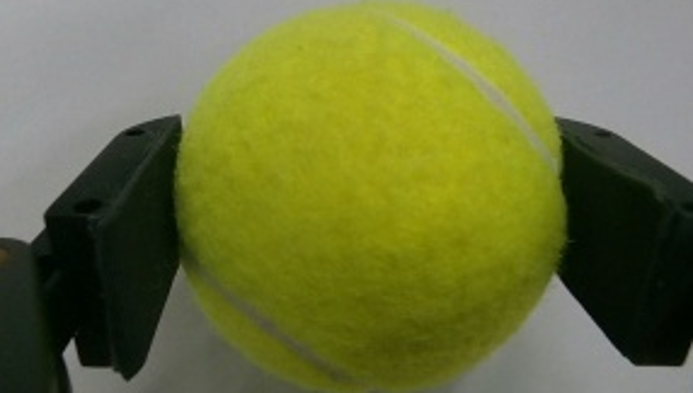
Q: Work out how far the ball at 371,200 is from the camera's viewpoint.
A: 0.075 m
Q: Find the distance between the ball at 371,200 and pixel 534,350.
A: 0.074 m
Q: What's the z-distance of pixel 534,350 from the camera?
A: 0.125 m
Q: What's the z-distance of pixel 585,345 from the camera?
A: 0.128 m
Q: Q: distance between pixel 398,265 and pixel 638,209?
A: 0.039 m
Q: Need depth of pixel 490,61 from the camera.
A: 0.086 m
